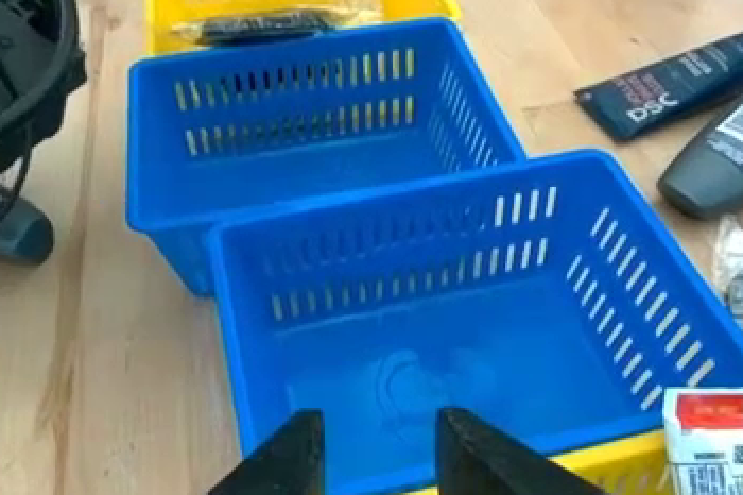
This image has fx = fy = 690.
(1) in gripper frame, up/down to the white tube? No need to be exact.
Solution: 4 cm down
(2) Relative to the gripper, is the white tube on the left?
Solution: no
